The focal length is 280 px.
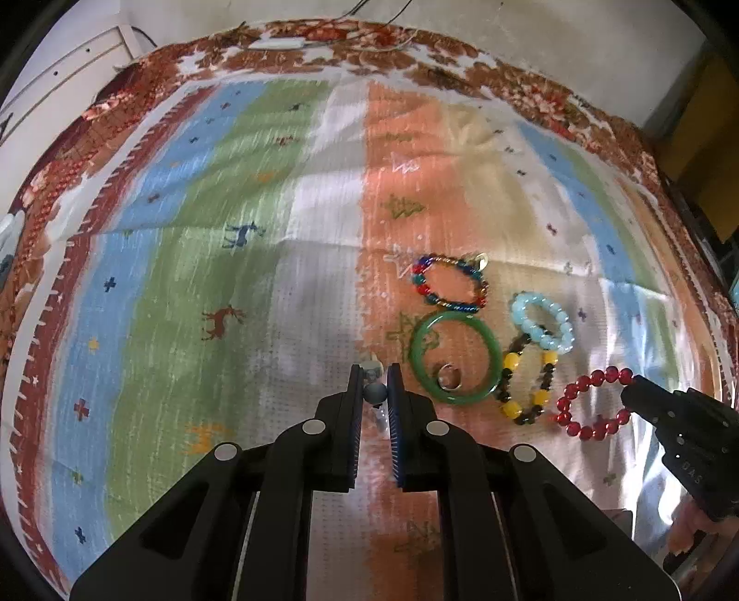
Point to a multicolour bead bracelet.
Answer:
(451, 285)

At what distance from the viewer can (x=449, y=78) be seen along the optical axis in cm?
48.6

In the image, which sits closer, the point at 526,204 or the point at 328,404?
the point at 328,404

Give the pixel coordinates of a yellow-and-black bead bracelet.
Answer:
[527, 389]

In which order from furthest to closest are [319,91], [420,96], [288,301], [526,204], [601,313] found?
[420,96]
[319,91]
[526,204]
[601,313]
[288,301]

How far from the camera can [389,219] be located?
0.829 ft

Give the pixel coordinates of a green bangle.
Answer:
(455,356)

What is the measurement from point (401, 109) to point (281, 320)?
371 millimetres

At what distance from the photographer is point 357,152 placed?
29.4cm

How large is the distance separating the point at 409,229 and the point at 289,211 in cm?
11.0

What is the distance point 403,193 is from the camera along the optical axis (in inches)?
10.73

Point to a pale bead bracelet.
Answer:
(374, 392)

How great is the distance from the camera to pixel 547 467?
0.182 feet

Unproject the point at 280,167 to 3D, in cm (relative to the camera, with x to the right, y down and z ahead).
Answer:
(-10.0, -14.5, 26.2)

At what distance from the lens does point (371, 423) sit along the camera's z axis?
0.167 metres

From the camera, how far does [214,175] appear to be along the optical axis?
0.245 metres

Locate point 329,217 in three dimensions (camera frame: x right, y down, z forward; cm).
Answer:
(-4.0, -7.8, 24.0)

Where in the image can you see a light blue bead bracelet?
[543,321]

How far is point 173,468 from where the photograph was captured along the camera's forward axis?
125mm

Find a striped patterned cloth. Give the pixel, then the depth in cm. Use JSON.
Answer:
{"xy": [185, 278], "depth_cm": 18.8}

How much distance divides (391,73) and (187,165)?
0.473 m

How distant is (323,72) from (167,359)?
21.87 inches

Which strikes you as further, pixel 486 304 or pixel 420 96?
pixel 420 96
